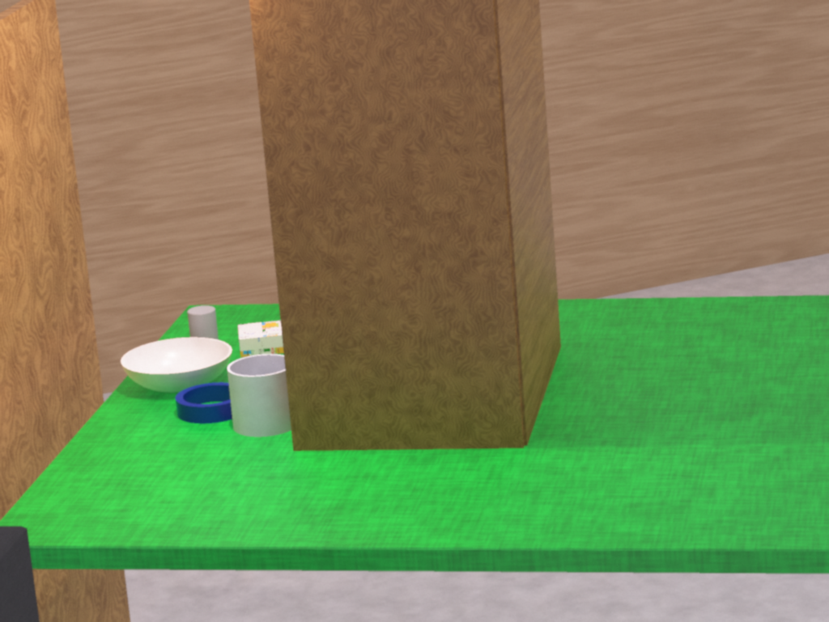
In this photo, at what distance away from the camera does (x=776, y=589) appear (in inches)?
188.81

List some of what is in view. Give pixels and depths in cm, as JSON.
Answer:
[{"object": "box", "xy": [261, 338], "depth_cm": 359.1}]

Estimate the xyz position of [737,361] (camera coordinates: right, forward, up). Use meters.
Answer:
(0.438, 3.417, -0.069)

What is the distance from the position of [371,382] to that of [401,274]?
0.15 metres

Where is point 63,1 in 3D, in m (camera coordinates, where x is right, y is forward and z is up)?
(-0.823, 5.902, 0.726)

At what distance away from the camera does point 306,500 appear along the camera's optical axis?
10.026 feet

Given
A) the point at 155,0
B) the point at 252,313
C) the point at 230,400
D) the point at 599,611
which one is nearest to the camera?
the point at 230,400

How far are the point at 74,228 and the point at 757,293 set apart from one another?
10.070 ft

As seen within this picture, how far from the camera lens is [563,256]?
6.55 m

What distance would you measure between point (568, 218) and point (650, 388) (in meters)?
3.21

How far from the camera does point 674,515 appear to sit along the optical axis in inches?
115.01

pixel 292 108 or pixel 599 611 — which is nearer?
pixel 292 108

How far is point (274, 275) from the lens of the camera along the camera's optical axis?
6.27m

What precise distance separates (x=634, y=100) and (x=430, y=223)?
3485 mm

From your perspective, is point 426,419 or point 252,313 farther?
point 252,313

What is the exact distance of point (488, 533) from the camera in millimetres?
2914

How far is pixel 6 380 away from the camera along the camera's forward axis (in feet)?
11.62

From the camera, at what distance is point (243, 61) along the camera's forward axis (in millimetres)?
6100
